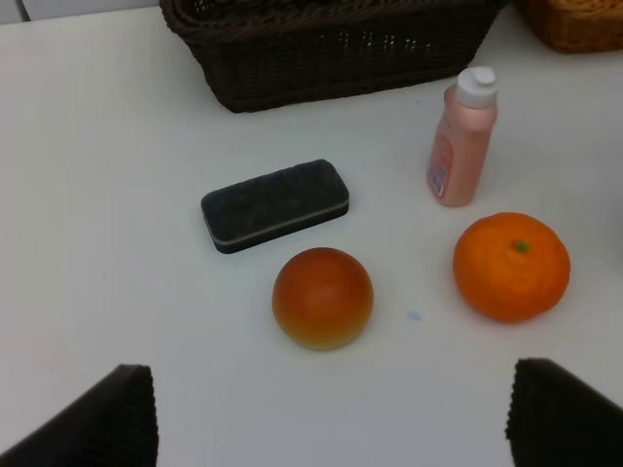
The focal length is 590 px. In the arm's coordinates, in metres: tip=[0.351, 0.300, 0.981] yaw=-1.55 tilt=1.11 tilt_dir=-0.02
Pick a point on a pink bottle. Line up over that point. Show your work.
Pink bottle: at (463, 147)
Where the gripper would land: below the picture
Offset right in the picture: about 0.104 m
Offset up in the picture: about 0.238 m
Picture right, in the arm's axes = (cos(yaw), sin(yaw)) = (cos(-1.55), sin(-1.55)) = (0.021, -1.000)
Picture up, in the arm's axes = (-sin(yaw), cos(yaw)) = (1.000, 0.021)
Move = offset right * picture right + offset up * picture up = 0.104 * (0.021, -1.000) + 0.238 * (1.000, 0.021) = (0.240, -0.099) m
New position = tip + move = (0.351, 0.300) + (0.240, -0.099) = (0.591, 0.201) m
Length of the move = sqrt(0.240^2 + (-0.099)^2) = 0.260 m
Lined up already (within 0.02 m)? 0.260 >= 0.02, so no
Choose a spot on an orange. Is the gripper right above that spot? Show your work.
Orange: at (511, 265)
Where the gripper would land: below the picture
Offset right in the picture: about 0.123 m
Offset up in the picture: about 0.157 m
Picture right, in the arm's axes = (cos(yaw), sin(yaw)) = (cos(-1.55), sin(-1.55)) = (0.021, -1.000)
Picture up, in the arm's axes = (-sin(yaw), cos(yaw)) = (1.000, 0.021)
Move = offset right * picture right + offset up * picture up = 0.123 * (0.021, -1.000) + 0.157 * (1.000, 0.021) = (0.160, -0.120) m
New position = tip + move = (0.351, 0.300) + (0.160, -0.120) = (0.511, 0.180) m
Length of the move = sqrt(0.160^2 + (-0.120)^2) = 0.200 m
Lined up (within 0.02 m)? 0.200 >= 0.02, so no
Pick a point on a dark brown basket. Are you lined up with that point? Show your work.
Dark brown basket: at (321, 58)
Where the gripper would land: below the picture
Offset right in the picture: about 0.014 m
Offset up in the picture: about 0.357 m
Picture right, in the arm's axes = (cos(yaw), sin(yaw)) = (cos(-1.55), sin(-1.55)) = (0.021, -1.000)
Picture up, in the arm's axes = (-sin(yaw), cos(yaw)) = (1.000, 0.021)
Move = offset right * picture right + offset up * picture up = 0.014 * (0.021, -1.000) + 0.357 * (1.000, 0.021) = (0.357, -0.007) m
New position = tip + move = (0.351, 0.300) + (0.357, -0.007) = (0.708, 0.293) m
Length of the move = sqrt(0.357^2 + (-0.007)^2) = 0.357 m
Lined up (within 0.02 m)? 0.357 >= 0.02, so no
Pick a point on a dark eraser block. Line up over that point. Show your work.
Dark eraser block: at (274, 205)
Where the gripper would land: below the picture
Offset right in the picture: about -0.018 m
Offset up in the picture: about 0.232 m
Picture right, in the arm's axes = (cos(yaw), sin(yaw)) = (cos(-1.55), sin(-1.55)) = (0.021, -1.000)
Picture up, in the arm's axes = (-sin(yaw), cos(yaw)) = (1.000, 0.021)
Move = offset right * picture right + offset up * picture up = -0.018 * (0.021, -1.000) + 0.232 * (1.000, 0.021) = (0.232, 0.023) m
New position = tip + move = (0.351, 0.300) + (0.232, 0.023) = (0.583, 0.323) m
Length of the move = sqrt(0.232^2 + 0.023^2) = 0.233 m
Lined up already (within 0.02 m)? 0.233 >= 0.02, so no
